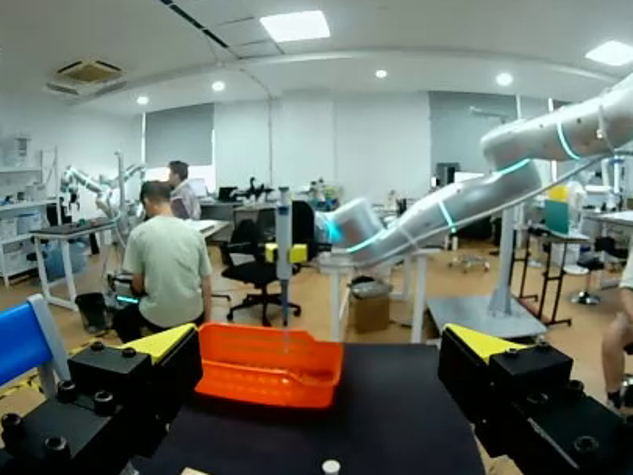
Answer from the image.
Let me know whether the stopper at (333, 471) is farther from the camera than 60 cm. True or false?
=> false
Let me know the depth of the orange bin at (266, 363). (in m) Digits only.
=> 0.664
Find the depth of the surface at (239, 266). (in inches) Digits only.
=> 108.6
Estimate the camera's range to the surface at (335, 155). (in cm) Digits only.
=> 523.9
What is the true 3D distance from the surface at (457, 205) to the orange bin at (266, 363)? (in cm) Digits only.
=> 52.8
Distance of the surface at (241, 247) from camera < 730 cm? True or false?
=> true
